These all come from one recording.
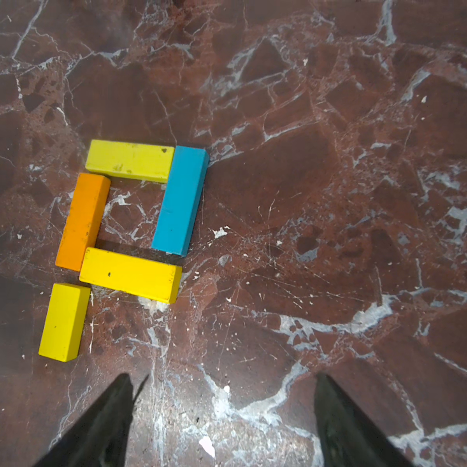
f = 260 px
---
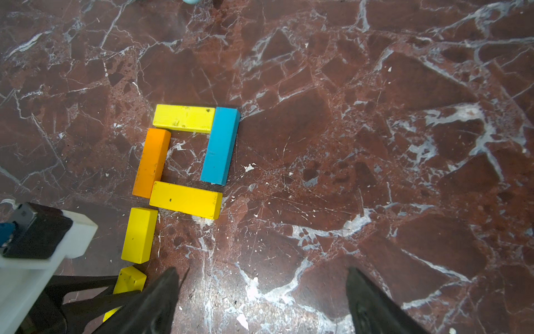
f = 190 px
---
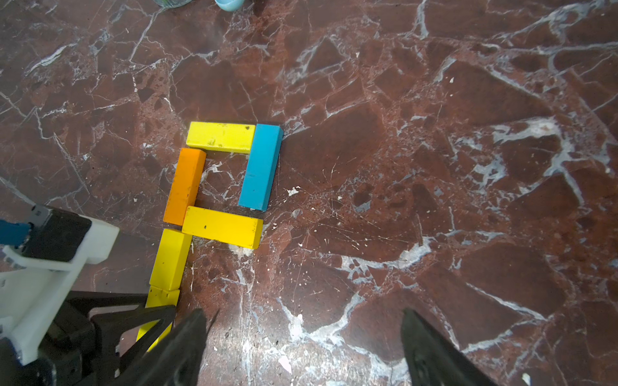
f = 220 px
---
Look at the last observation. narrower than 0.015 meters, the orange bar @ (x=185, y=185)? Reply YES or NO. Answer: NO.
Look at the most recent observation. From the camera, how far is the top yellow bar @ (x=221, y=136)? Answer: The depth is 0.260 meters.
